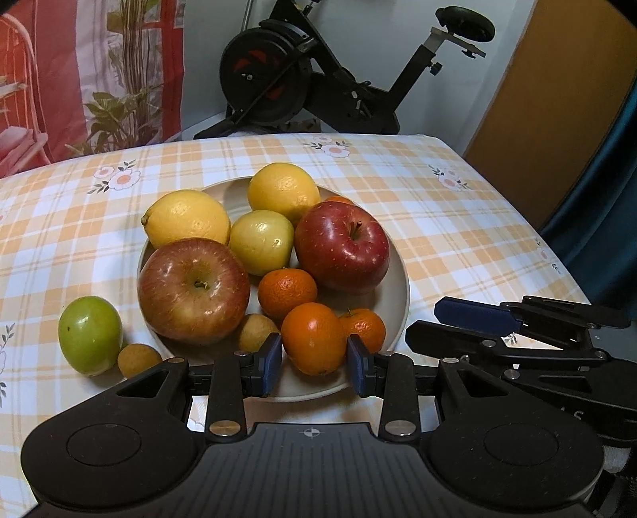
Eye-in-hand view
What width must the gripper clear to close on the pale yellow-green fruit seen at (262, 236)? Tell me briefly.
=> 0.042 meters wide.
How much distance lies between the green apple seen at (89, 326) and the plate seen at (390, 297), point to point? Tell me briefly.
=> Close to 0.202 meters.
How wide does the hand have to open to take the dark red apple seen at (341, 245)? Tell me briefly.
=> About 0.064 meters.
